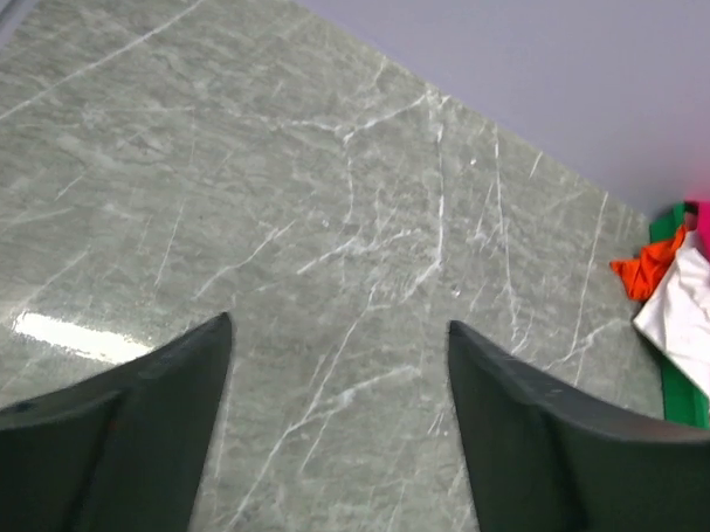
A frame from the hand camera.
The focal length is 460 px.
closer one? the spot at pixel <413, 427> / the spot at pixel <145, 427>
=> The spot at pixel <145, 427> is nearer.
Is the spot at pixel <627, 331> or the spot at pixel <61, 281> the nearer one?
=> The spot at pixel <61, 281> is nearer.
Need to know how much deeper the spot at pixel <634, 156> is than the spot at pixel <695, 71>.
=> The gap is 13.4 centimetres.
